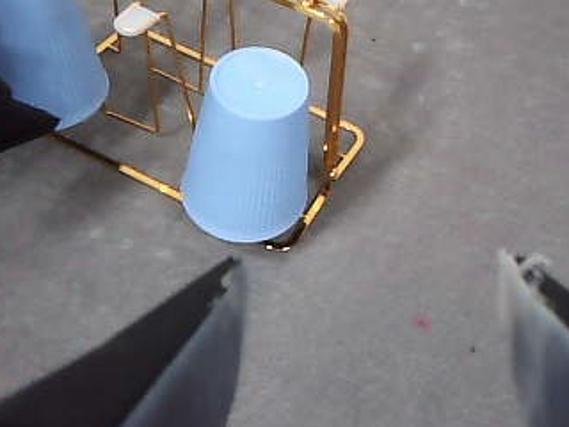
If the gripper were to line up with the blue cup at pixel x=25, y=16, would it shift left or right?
left
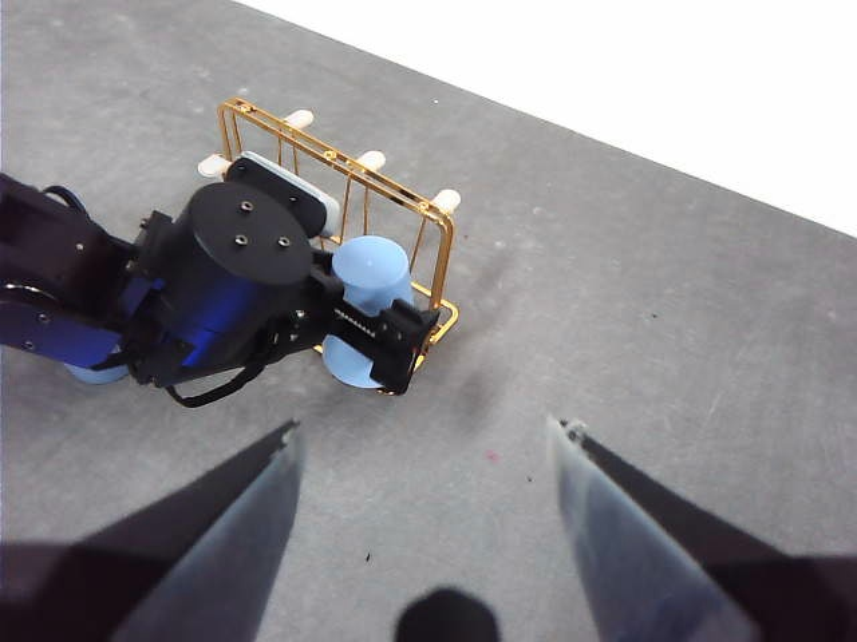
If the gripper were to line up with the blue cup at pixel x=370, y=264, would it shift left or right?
left
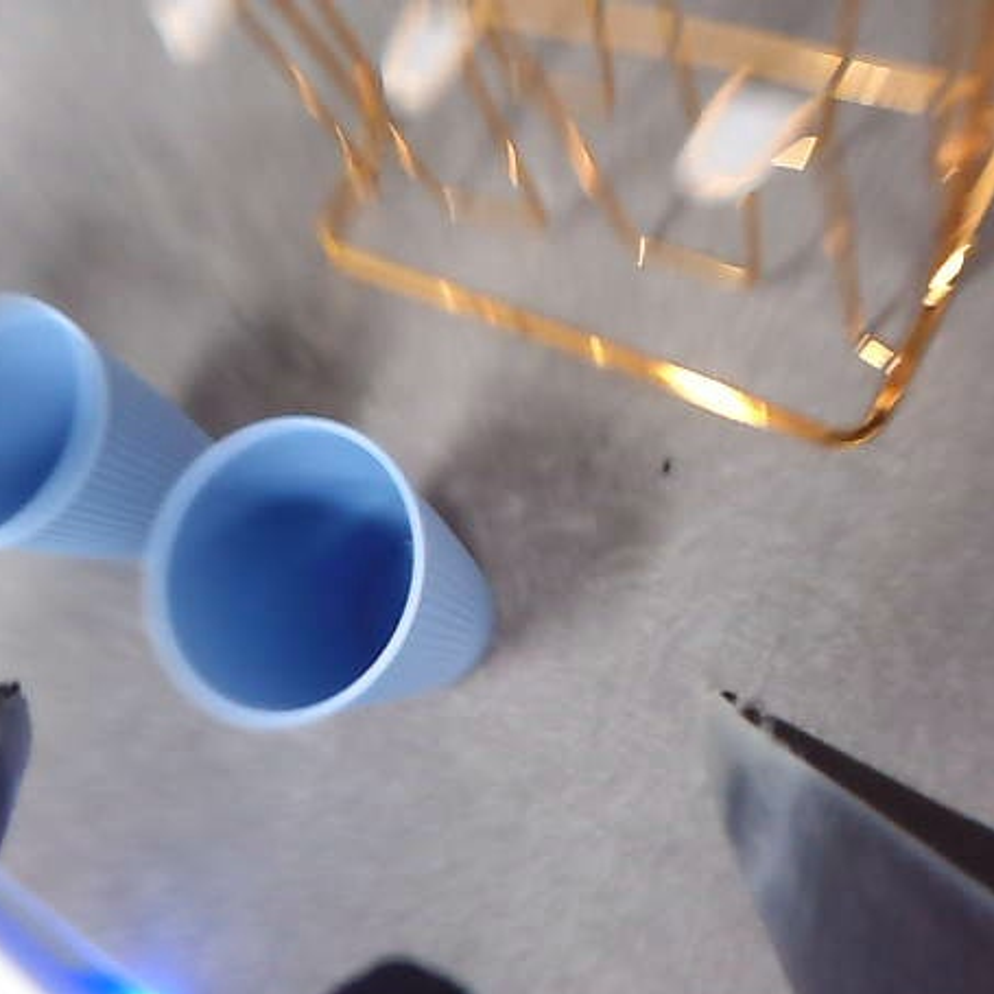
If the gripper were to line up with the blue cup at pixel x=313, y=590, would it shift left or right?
left
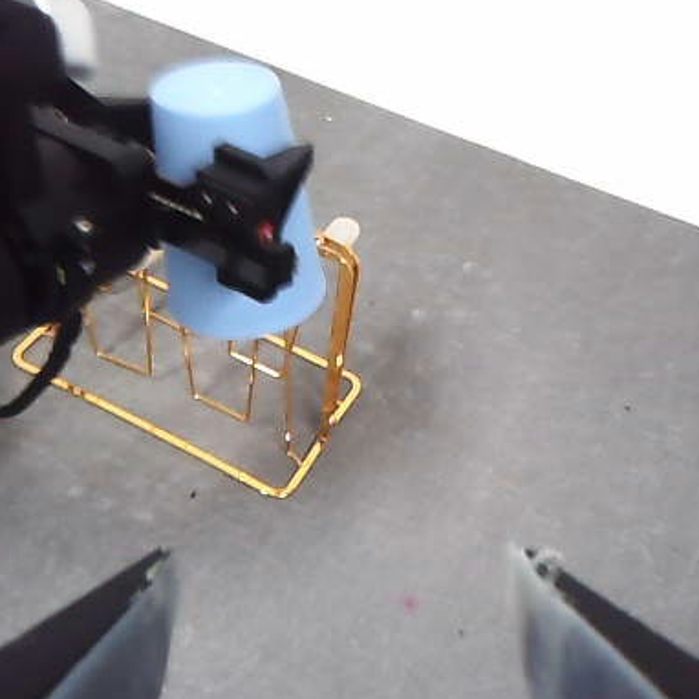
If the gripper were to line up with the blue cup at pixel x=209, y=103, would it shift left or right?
left
